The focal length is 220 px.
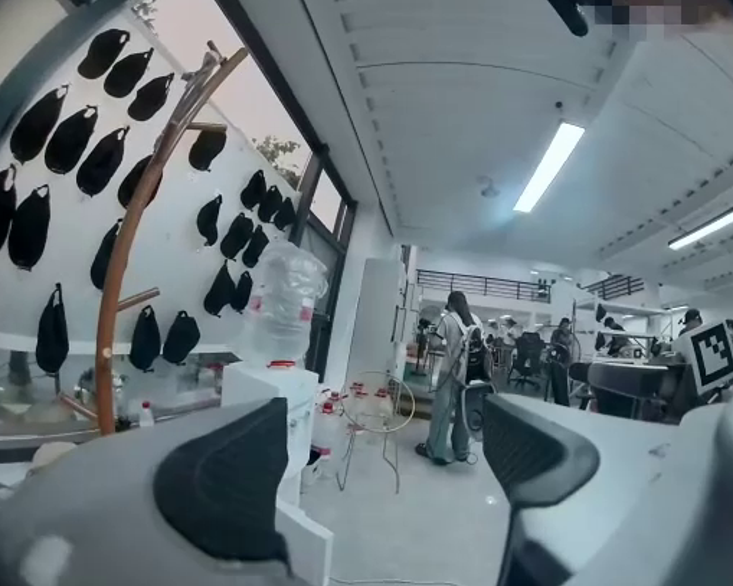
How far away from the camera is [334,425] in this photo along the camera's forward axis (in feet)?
4.293

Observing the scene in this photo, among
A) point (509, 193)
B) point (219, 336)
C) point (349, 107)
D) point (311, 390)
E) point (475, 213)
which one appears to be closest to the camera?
point (311, 390)

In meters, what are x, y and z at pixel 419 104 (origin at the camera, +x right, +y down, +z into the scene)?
(0.418, -1.598, 1.464)

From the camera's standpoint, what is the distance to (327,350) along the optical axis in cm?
238.8

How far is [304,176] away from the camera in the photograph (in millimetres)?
1732

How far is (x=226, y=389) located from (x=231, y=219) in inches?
36.22

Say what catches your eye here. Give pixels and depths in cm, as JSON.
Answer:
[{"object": "dispenser", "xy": [300, 425], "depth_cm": 82.3}]

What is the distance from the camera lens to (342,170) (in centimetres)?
215.3

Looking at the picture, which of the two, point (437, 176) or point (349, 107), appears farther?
point (437, 176)

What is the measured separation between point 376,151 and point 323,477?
2916 millimetres

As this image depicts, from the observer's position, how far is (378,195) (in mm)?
2570

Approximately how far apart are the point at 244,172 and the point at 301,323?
39.95 inches

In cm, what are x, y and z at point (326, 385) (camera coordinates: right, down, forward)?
(-45.9, 102.5, 230.9)

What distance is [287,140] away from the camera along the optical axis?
1438 millimetres

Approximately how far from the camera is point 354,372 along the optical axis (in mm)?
2275

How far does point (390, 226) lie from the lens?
3.455 meters

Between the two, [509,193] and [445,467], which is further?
[509,193]

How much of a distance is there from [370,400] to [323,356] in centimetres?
81.1
